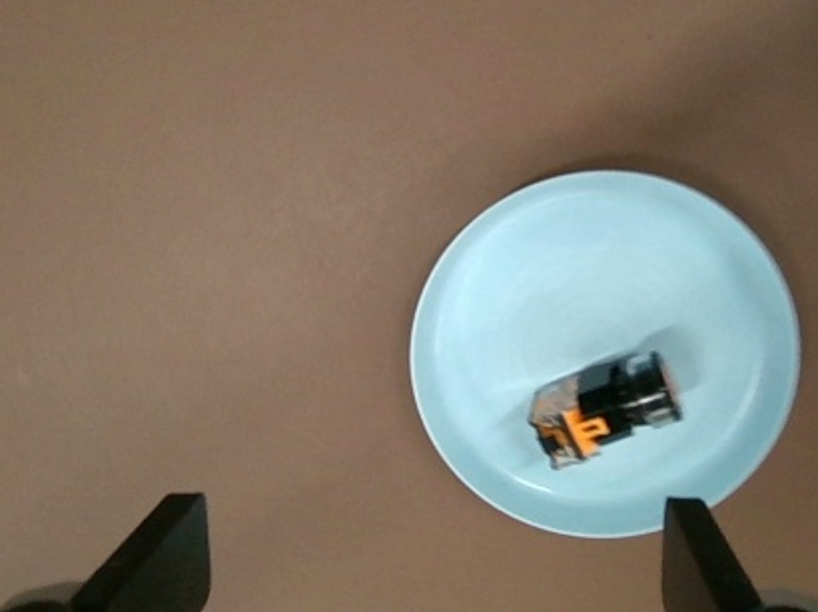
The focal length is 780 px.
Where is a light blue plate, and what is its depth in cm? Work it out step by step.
Position in the image: (587, 268)
Opposite edges: (427, 432), (779, 274)
Apparent size = √((779 - 427)² + (432 - 274)²) = 386 px
Physical size ≈ 18.8 cm
Depth = focal length × physical size / apparent size = 780 × 18.8 / 386 = 38.0 cm
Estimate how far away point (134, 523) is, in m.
0.428
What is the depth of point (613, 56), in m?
0.365
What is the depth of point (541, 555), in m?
0.418
